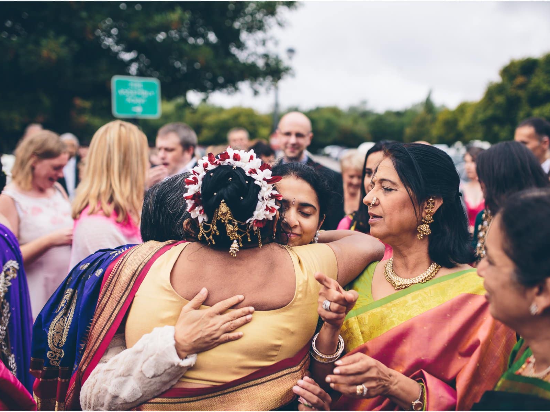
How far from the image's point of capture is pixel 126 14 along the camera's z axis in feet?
42.6

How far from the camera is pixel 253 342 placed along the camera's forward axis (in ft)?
5.68

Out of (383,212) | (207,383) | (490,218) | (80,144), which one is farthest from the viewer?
(80,144)

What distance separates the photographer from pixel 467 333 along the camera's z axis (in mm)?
1949

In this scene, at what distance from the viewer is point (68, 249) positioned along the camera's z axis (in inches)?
145

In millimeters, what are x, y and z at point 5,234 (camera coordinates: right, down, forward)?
(-1621, 172, 2713)

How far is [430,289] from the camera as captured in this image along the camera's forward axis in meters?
2.08

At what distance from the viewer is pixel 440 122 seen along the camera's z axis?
150 feet

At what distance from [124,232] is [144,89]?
5.20 m

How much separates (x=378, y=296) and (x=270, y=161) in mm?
1209

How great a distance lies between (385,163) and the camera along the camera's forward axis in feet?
7.18

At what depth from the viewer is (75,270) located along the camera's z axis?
2.25 m

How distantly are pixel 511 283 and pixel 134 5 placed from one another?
14.4 metres

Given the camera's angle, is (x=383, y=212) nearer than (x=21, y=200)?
Yes

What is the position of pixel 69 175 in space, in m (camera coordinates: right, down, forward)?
(-3.56, -0.54, 7.81)

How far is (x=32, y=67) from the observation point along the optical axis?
11.6 m

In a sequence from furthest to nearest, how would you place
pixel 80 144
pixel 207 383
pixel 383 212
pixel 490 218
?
pixel 80 144, pixel 490 218, pixel 383 212, pixel 207 383

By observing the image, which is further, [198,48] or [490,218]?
[198,48]

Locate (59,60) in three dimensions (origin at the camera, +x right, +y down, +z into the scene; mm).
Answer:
(-5709, -3853, 11911)

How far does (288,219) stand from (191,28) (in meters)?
13.8

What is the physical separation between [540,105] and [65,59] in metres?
25.8

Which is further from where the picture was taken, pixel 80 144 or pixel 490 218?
pixel 80 144

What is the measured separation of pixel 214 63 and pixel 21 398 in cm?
1288
